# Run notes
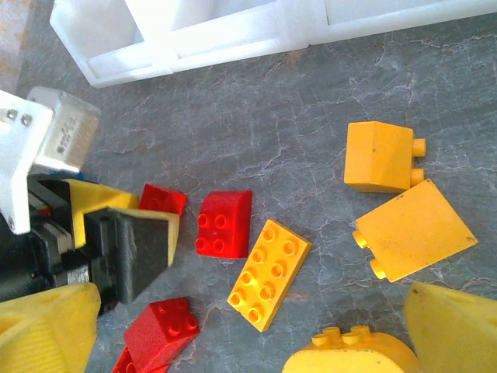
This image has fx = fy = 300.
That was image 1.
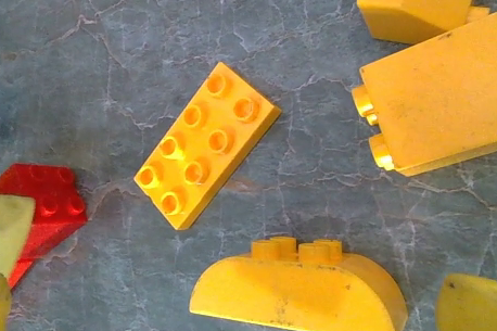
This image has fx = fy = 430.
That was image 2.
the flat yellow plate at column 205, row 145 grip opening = 3.3 centimeters
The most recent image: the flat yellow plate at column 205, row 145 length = 6.3 centimeters
